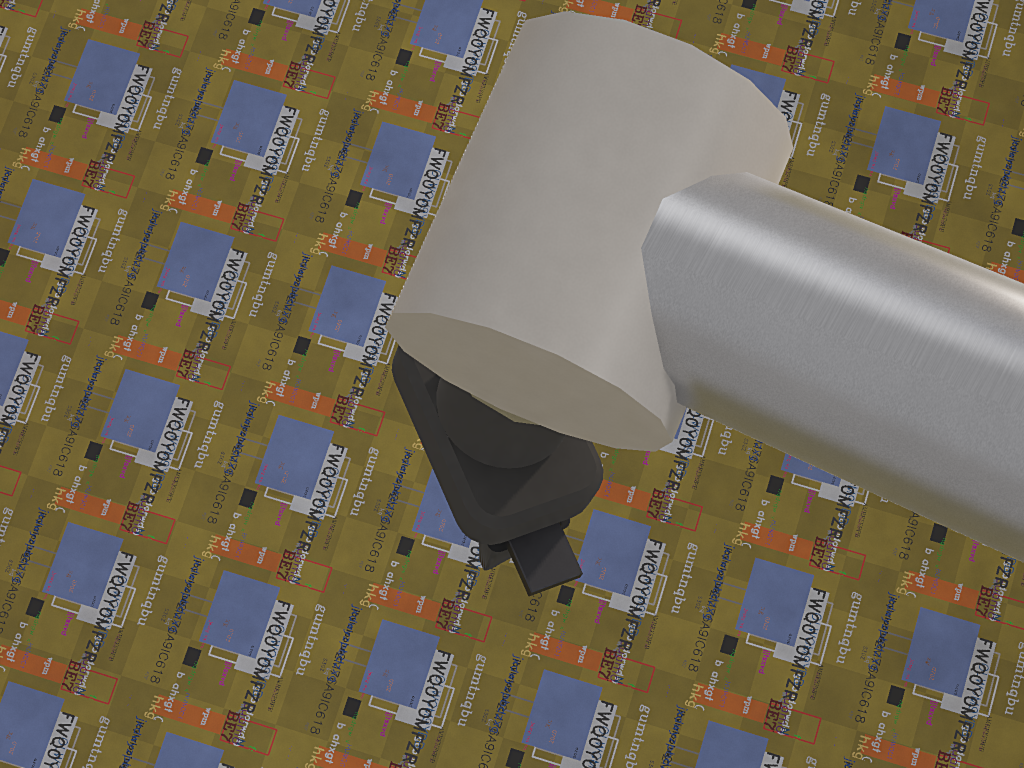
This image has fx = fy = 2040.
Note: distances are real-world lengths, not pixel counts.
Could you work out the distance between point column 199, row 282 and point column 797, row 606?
641 mm

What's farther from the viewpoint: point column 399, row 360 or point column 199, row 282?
point column 199, row 282

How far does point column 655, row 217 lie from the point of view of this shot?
606 mm

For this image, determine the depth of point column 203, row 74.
2009 mm

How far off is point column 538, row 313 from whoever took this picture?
595 mm

